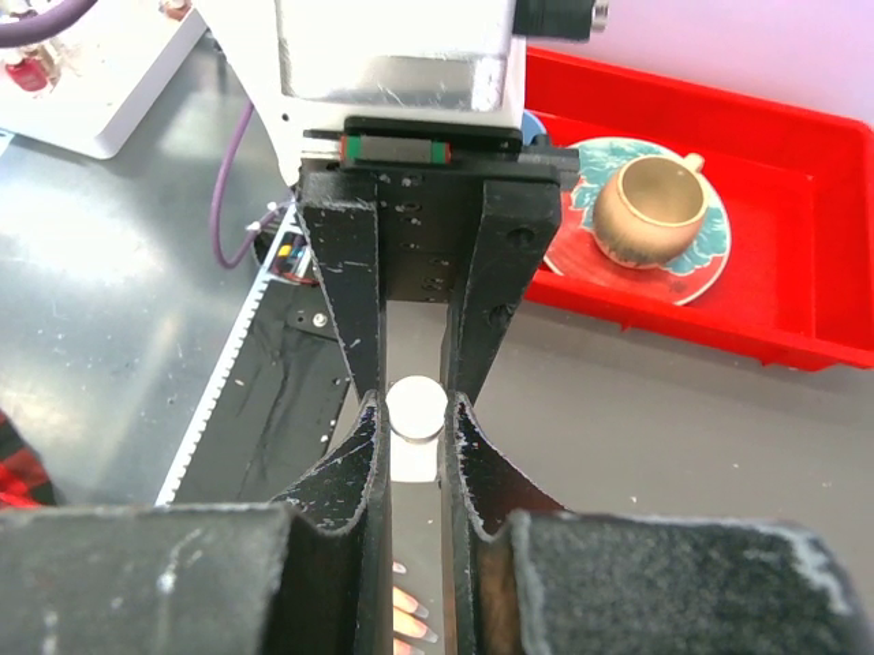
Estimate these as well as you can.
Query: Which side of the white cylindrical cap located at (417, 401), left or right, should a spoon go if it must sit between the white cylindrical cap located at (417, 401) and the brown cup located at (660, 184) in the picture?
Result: right
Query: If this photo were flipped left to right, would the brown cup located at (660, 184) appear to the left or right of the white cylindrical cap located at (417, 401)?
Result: left
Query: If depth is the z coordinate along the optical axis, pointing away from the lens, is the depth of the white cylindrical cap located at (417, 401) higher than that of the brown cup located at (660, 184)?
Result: no
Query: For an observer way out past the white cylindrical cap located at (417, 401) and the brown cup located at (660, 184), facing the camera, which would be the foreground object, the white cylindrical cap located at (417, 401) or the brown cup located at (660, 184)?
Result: the brown cup
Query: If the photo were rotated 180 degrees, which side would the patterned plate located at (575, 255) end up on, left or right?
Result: left
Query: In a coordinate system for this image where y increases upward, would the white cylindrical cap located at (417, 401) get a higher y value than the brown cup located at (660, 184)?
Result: no
